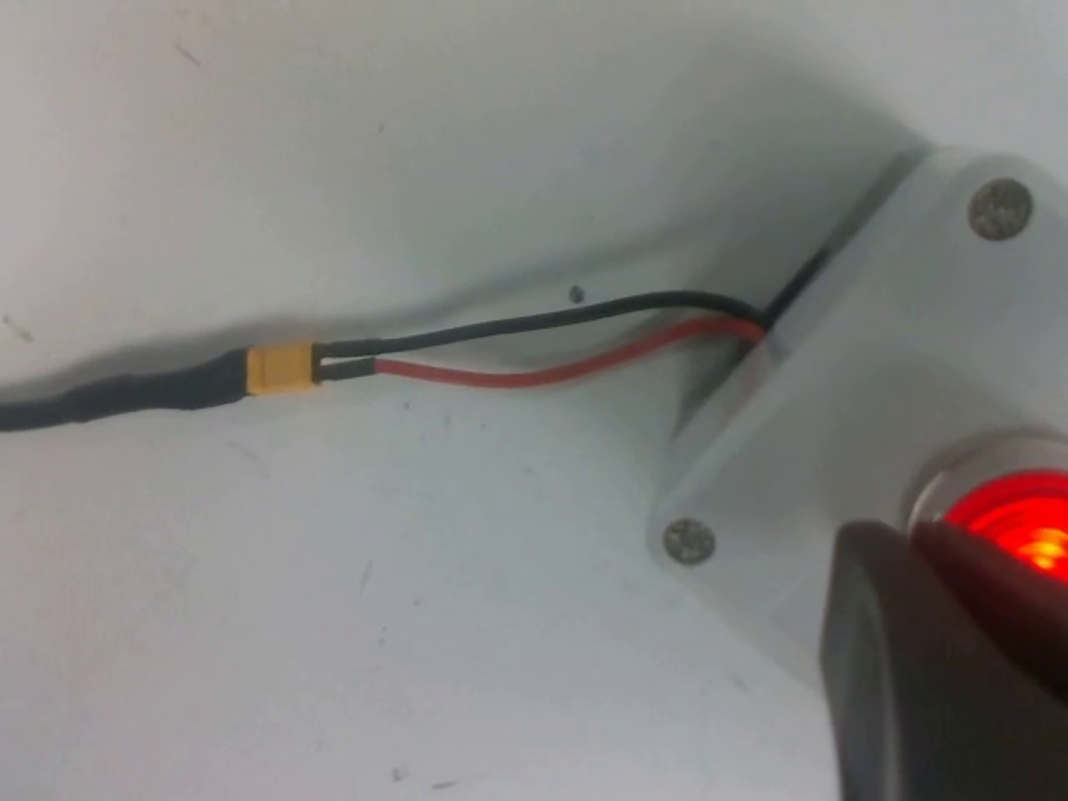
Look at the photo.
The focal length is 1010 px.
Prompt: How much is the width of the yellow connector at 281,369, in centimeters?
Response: 1.0 centimeters or so.

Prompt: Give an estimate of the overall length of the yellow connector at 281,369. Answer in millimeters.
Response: Approximately 14 millimeters.

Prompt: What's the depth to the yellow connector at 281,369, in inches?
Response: Approximately 8.6 inches.

